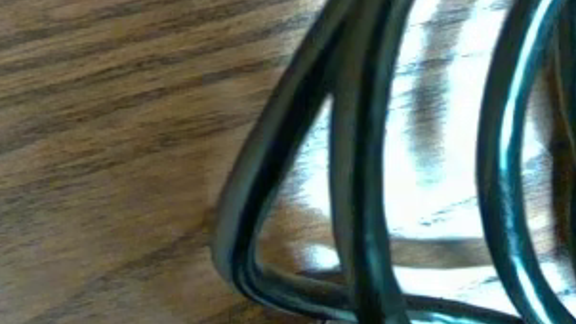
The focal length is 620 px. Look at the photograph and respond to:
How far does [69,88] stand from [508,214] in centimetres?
5.9

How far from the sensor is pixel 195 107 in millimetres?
81

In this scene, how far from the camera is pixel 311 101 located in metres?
0.08

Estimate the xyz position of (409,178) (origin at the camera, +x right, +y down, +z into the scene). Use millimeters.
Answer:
(17, 2, 88)

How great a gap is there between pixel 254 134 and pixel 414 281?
35mm

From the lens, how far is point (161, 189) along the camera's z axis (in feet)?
0.28

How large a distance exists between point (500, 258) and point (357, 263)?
0.02m

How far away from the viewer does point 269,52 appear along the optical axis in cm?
7.9

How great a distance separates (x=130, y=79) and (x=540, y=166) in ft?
0.19

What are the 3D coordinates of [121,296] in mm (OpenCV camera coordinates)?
(-25, 20, 92)

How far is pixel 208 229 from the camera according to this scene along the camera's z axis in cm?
8.9

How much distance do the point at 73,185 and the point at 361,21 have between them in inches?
1.73

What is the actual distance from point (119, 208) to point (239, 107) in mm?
22

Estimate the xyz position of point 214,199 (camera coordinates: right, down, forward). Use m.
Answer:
(-0.010, 0.005, 0.087)

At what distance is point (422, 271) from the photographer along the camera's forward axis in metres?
0.10

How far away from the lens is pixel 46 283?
9.0cm

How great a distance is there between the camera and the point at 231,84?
3.15 inches

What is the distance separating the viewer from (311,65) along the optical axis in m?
0.08
